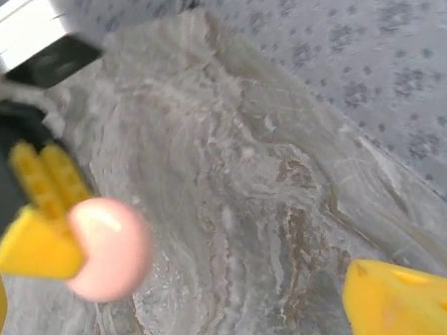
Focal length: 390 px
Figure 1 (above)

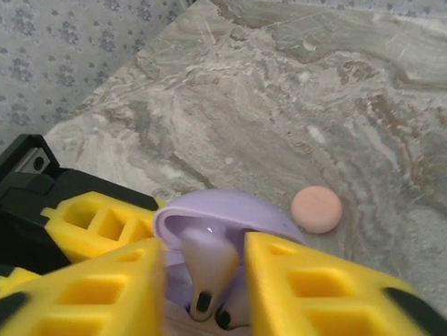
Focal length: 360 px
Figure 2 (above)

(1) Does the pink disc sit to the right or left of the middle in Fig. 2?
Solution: right
